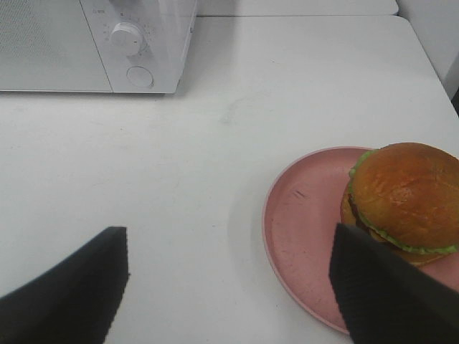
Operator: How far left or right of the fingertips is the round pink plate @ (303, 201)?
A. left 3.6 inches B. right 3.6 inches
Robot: B
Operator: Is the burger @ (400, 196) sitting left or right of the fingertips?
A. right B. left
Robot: A
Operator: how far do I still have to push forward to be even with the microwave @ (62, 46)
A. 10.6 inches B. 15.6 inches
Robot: B
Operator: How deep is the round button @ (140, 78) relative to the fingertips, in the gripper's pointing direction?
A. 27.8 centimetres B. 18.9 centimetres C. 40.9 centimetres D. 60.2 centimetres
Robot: C
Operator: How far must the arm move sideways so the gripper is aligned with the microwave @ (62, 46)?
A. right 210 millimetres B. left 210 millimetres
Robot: B
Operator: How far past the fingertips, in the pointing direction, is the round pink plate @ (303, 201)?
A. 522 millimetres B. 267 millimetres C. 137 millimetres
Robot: B
